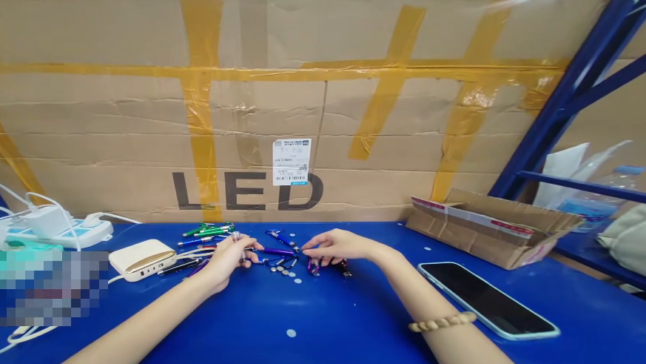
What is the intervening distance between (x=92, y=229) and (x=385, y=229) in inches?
25.20

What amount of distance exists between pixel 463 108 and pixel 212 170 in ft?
1.655

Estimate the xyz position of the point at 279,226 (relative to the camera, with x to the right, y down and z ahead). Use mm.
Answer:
(-102, 139, 533)

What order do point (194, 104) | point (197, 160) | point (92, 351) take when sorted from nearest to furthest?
point (92, 351) < point (194, 104) < point (197, 160)

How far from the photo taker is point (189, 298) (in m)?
0.212

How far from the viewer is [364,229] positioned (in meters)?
0.586

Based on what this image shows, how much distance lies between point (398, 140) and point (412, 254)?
297mm

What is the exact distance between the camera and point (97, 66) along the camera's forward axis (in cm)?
33.0

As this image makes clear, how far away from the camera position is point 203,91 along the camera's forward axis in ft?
1.286

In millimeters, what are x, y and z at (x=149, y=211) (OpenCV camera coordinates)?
(-399, 86, 452)

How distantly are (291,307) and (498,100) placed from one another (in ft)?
1.983

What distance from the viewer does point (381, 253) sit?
0.318 m

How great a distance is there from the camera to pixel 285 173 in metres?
0.504

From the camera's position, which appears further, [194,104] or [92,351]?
[194,104]

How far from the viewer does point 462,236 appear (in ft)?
1.716

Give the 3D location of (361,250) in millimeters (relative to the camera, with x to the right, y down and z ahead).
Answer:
(48, 121, 326)

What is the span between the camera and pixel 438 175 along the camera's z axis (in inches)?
24.86

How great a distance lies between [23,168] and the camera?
33.2 cm

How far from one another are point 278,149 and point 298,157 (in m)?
0.047

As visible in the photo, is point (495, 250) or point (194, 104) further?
point (495, 250)

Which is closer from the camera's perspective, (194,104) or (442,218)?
(194,104)

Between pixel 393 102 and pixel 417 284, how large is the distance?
0.401 meters

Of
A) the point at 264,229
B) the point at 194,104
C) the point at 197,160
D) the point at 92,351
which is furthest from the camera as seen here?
the point at 264,229
